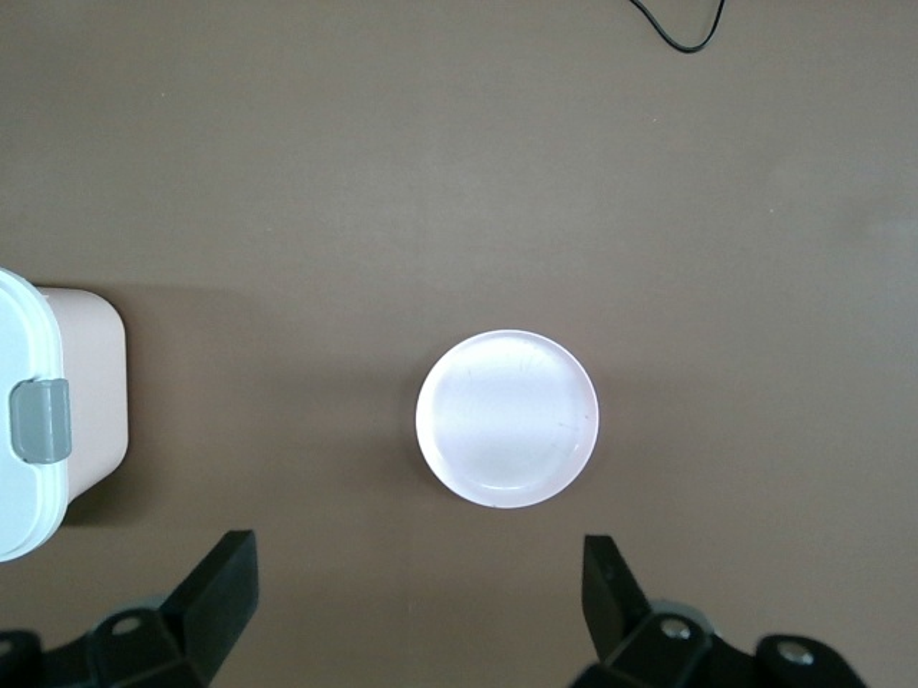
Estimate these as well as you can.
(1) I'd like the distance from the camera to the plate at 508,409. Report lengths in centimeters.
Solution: 57.6 cm from the camera.
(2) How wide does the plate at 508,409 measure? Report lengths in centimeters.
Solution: 18.5 cm, roughly.
